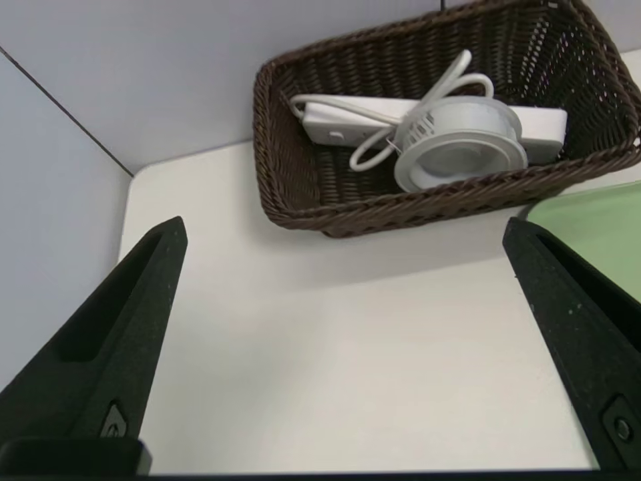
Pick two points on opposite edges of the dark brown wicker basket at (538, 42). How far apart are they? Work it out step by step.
Physical size ~ 29.8 cm
Edges: (255, 153), (629, 76)
Apparent size = sqrt((629 - 255)**2 + (153 - 76)**2) = 382 px
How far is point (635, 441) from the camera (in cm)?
7.2
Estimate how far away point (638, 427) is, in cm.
7.1
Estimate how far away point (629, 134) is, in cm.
30.0
